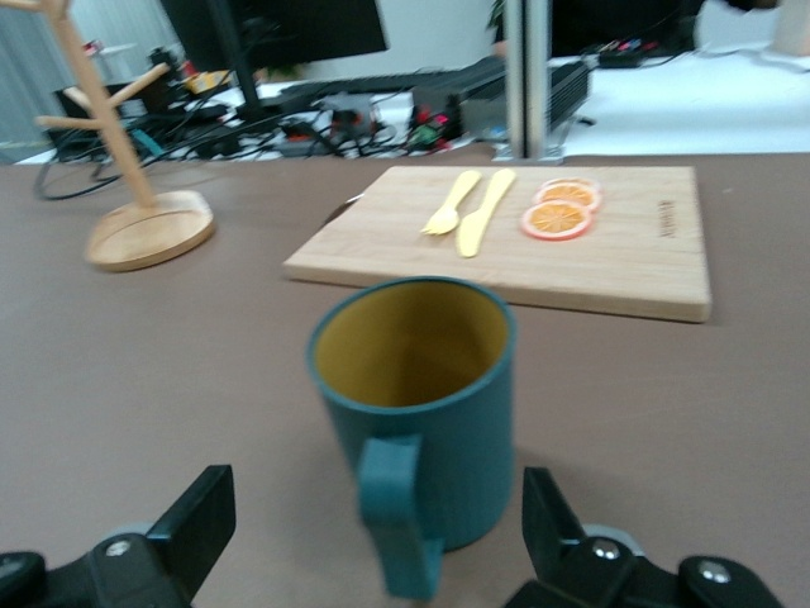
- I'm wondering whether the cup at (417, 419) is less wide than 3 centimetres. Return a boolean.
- false
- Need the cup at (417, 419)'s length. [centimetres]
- The physical length of the cup at (417, 419) comes to roughly 11.8 centimetres.
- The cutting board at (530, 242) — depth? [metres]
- The cutting board at (530, 242) has a depth from the camera of 0.400 metres.
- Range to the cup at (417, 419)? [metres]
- The camera is separated from the cup at (417, 419) by 0.161 metres.
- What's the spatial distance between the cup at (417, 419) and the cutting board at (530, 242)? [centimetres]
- The distance from the cup at (417, 419) to the cutting board at (530, 242) is 27.3 centimetres.
